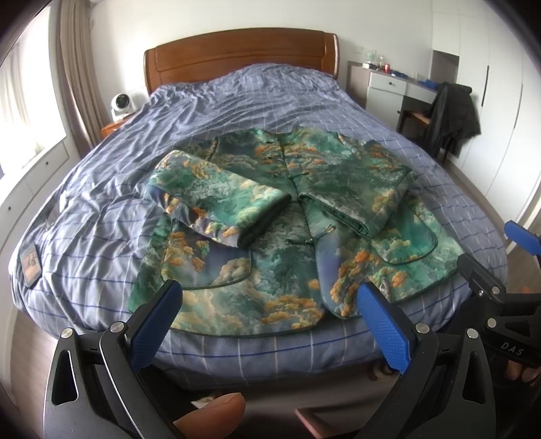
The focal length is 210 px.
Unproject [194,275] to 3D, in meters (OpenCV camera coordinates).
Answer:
(-0.104, 0.073, 0.270)

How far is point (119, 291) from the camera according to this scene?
265 mm

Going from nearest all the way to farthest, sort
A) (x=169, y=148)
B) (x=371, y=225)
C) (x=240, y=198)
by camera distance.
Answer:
(x=371, y=225) → (x=240, y=198) → (x=169, y=148)

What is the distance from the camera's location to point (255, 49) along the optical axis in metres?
1.344

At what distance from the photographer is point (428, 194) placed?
425 mm

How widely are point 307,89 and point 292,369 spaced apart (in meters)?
1.560

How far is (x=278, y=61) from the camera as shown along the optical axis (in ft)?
4.720

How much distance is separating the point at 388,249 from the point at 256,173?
1.016 feet

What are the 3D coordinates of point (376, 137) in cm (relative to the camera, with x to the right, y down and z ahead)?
(39.2, -31.4, 64.5)

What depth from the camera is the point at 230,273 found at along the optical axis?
274 mm

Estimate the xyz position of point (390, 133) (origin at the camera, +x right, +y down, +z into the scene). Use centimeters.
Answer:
(49.3, -36.6, 68.4)

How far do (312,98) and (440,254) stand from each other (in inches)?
47.63

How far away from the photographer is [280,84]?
49.93 inches

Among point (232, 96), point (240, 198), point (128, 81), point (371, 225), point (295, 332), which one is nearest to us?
point (295, 332)

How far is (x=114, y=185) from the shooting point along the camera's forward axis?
0.470 m

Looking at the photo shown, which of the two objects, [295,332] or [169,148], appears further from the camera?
[169,148]

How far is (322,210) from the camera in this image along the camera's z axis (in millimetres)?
345

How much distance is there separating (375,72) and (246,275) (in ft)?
6.393

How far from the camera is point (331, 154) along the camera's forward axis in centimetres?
50.7

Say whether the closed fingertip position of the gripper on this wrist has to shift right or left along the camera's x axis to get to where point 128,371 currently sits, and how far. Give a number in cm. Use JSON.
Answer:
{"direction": "left", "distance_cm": 4.5}

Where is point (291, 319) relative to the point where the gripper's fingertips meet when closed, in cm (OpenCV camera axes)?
(2.8, 8.4, 10.7)

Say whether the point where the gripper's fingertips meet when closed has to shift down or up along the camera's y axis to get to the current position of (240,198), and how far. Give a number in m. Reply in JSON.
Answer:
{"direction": "up", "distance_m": 0.078}

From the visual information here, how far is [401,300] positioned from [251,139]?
0.542 metres

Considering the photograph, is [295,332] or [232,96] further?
[232,96]

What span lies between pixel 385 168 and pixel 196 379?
564 millimetres

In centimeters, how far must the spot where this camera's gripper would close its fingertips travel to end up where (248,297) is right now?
14.1

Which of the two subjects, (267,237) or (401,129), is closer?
(267,237)
